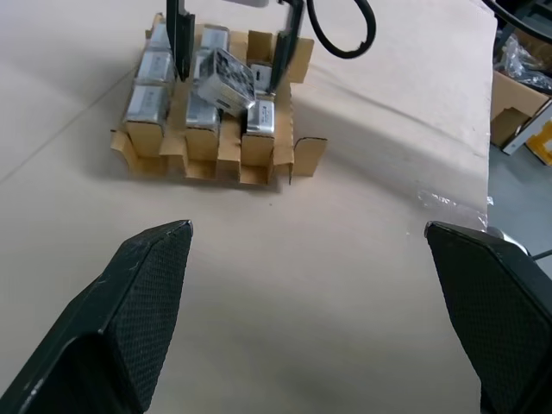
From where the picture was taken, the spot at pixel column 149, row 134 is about 254 mm away.
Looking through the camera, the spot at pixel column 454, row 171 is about 352 mm away.
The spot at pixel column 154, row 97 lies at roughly 258 mm from the camera.
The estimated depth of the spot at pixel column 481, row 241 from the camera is 74 mm.
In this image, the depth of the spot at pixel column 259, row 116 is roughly 268 mm.
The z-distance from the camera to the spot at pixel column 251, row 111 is 269 mm.
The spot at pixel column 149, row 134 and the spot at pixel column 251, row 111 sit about 79 mm from each other.
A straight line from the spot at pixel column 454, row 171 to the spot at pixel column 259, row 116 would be 217 mm long.
